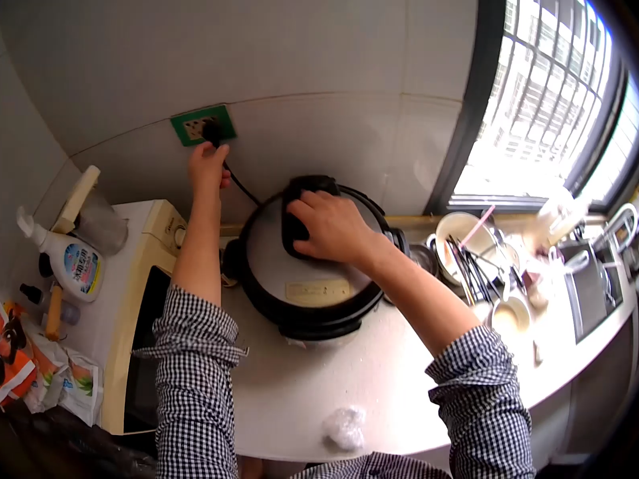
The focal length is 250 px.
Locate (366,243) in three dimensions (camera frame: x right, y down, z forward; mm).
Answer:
(58, 6, 301)

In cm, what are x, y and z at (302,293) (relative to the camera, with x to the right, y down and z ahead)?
(-2.3, 7.5, 33.7)

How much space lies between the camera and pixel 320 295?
334mm

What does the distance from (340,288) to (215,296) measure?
0.169 meters

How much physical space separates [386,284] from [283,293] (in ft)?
0.473

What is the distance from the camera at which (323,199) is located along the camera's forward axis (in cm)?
32.7

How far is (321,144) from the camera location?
1.733ft

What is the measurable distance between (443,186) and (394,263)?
0.350 meters

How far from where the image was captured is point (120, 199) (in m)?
0.555

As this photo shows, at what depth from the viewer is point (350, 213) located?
320 mm

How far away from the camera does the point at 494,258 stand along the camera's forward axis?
53.6 centimetres

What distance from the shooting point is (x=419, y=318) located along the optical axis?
245 mm

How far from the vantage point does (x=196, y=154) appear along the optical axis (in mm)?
356

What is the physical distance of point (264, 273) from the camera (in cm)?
35.5

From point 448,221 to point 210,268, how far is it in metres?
0.580

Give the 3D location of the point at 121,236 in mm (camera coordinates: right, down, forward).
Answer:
(-347, -2, 330)

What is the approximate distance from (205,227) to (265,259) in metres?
0.109

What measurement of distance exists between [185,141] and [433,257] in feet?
1.999
